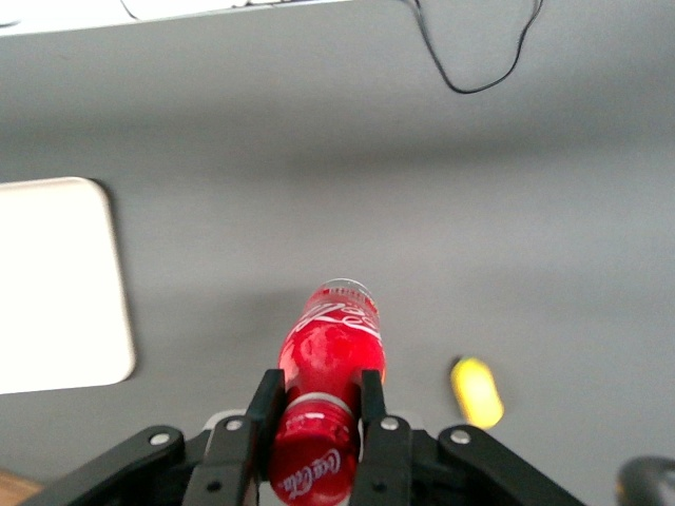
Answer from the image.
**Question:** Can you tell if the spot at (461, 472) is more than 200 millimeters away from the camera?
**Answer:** Nope

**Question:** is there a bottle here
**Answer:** Yep

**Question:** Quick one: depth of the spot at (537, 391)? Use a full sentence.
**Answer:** The estimated depth of the spot at (537, 391) from the camera is 524 millimeters.

